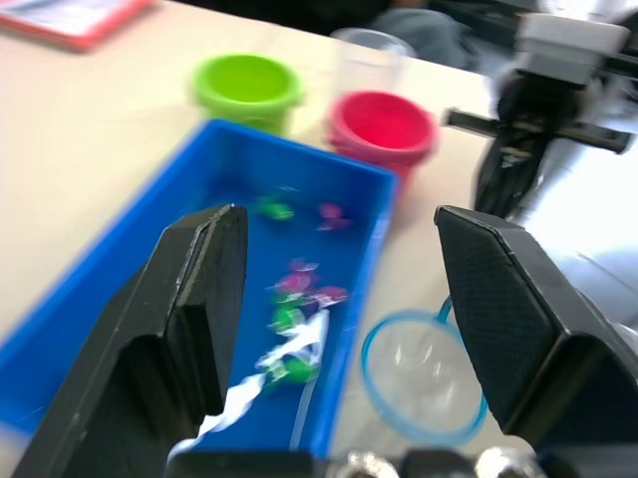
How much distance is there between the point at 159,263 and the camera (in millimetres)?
64

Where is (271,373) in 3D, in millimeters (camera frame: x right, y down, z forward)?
(-34, 98, 281)

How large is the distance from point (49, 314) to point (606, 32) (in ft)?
1.138

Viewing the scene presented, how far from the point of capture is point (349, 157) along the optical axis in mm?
354

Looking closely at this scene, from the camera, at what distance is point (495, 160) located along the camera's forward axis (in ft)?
0.912

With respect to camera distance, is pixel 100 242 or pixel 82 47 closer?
pixel 100 242

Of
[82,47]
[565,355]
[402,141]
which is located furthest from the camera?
[82,47]

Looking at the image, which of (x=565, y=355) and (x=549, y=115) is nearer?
(x=565, y=355)

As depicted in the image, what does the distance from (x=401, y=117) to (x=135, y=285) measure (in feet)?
1.285

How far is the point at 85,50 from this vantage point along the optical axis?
602 millimetres

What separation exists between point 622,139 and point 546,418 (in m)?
0.259

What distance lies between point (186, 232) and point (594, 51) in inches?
9.31

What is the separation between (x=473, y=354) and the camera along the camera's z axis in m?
0.079

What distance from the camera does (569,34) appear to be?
0.669ft

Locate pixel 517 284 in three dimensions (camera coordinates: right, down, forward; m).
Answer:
(0.032, 0.008, 0.064)

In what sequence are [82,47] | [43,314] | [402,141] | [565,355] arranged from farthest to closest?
[82,47], [402,141], [43,314], [565,355]

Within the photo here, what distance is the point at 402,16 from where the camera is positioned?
3.066 feet

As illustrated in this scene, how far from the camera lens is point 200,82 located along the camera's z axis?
0.403 m

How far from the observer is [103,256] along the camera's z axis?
0.270 meters

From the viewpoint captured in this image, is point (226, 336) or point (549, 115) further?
point (549, 115)

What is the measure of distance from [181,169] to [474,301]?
12.11 inches

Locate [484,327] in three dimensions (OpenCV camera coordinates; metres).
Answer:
(0.031, 0.017, 0.074)

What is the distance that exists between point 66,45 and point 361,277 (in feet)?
1.953
